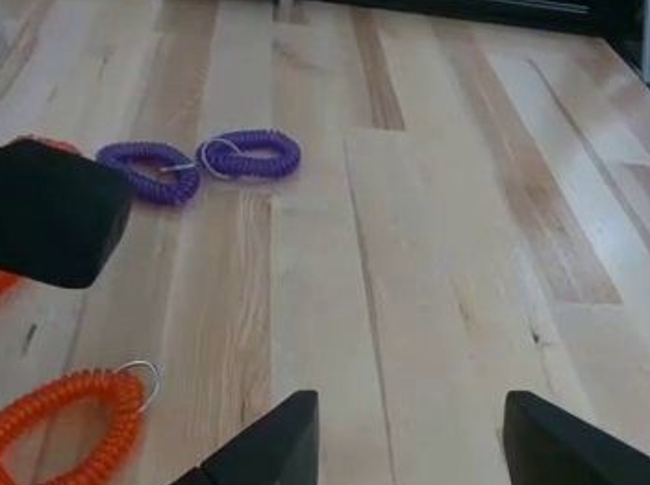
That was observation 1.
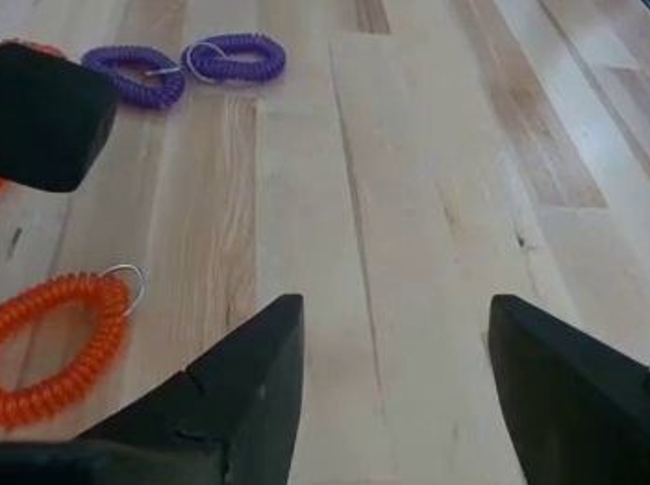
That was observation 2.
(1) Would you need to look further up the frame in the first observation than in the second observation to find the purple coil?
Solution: No
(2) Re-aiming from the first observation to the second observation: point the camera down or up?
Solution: Down
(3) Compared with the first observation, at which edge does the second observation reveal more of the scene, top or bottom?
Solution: Bottom
